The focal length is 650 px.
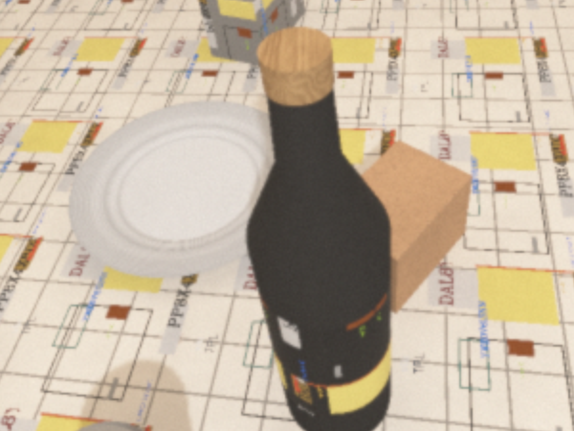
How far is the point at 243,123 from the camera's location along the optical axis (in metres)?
0.661

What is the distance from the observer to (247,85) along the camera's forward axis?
719 millimetres

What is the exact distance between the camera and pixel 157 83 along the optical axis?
2.427 ft

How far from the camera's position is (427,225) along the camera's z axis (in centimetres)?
47.7

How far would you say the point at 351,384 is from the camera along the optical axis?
1.293ft

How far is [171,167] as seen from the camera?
64.2 centimetres

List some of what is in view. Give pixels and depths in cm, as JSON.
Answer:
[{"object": "plate", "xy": [173, 188], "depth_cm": 62.4}, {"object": "bottle", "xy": [320, 251], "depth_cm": 30.7}, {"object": "box", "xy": [251, 0], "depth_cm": 67.6}]

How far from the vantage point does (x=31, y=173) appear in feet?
2.185

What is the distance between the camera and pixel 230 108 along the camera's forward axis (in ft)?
2.212
